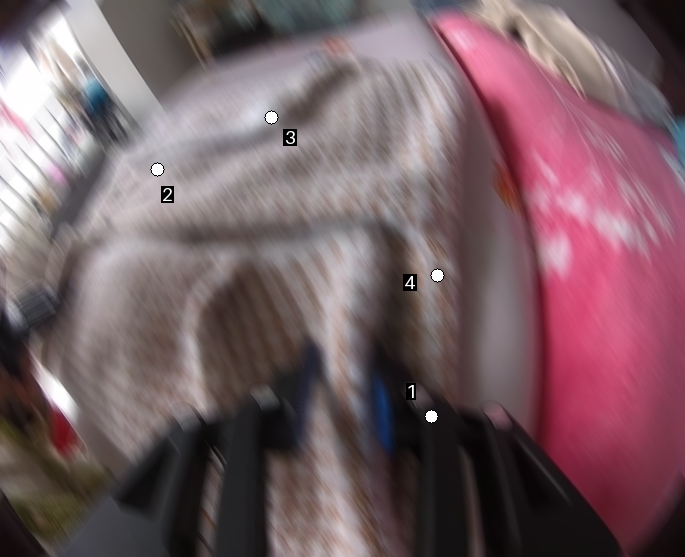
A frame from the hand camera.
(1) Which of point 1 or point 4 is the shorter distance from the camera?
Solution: point 1
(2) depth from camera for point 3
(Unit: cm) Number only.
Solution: 15.7
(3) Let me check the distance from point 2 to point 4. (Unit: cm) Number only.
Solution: 25.1
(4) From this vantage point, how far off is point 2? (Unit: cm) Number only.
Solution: 18.9
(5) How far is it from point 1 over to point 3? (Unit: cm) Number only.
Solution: 19.6
